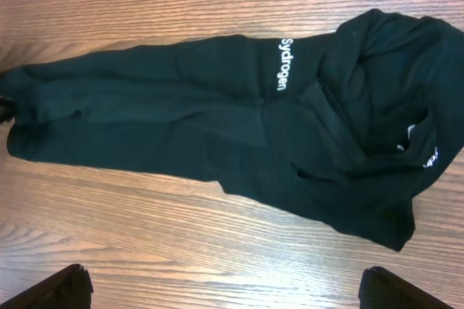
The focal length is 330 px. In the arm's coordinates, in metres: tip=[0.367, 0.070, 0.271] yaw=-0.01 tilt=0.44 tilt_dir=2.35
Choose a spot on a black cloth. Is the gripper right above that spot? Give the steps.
Black cloth: at (326, 120)
Going straight down, the gripper lands at: (303, 172)
Gap right in the picture: about 0.020 m
Gap up in the picture: about 0.050 m
Picture right, in the arm's axes = (cos(yaw), sin(yaw)) = (cos(-0.01), sin(-0.01)) = (1.000, -0.010)
Picture up, in the arm's axes = (-sin(yaw), cos(yaw)) = (0.010, 1.000)
Move = gap right * picture right + gap up * picture up = 0.020 * (1.000, -0.010) + 0.050 * (0.010, 1.000) = (0.021, 0.050) m
Target = tip + move = (0.367, 0.070) + (0.021, 0.050) = (0.388, 0.120) m
Distance to move = sqrt(0.021^2 + 0.050^2) = 0.054 m
Lined up (within 0.02 m)? 0.054 >= 0.02, so no
